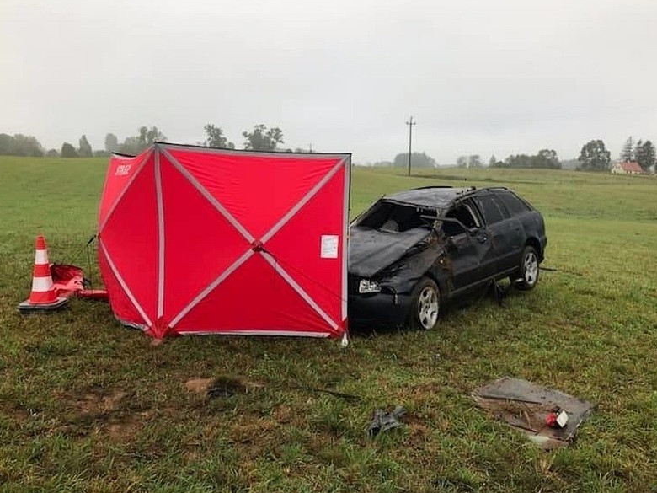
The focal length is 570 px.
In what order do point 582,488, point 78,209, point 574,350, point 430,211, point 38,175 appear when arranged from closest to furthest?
point 582,488 → point 574,350 → point 430,211 → point 78,209 → point 38,175

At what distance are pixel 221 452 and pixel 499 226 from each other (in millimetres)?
5687

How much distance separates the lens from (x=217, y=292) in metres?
5.82

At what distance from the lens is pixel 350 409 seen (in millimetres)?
4378

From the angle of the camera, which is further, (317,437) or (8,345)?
(8,345)

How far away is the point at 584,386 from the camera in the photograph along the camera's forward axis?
500 cm

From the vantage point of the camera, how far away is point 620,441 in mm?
4019

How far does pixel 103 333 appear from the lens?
19.6 ft

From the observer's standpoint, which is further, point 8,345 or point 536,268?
point 536,268

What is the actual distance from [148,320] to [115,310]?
0.79 meters

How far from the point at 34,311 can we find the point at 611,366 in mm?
6248

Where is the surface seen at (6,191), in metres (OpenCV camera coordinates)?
(-16.32, -2.77, 28.80)

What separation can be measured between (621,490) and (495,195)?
566 cm

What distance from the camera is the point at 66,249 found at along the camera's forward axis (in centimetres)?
1122

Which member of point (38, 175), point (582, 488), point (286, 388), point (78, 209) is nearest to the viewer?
point (582, 488)

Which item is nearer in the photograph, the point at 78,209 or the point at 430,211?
the point at 430,211

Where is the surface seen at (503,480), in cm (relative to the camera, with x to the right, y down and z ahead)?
(107, 143, 346)

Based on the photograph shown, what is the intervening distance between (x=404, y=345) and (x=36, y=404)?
11.3 feet

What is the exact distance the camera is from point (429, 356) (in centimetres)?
569

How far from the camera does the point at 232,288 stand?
5815mm

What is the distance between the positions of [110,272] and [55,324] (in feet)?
2.76

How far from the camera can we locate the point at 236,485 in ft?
10.9

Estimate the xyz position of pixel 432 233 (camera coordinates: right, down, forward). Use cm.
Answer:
(128, -17, 695)
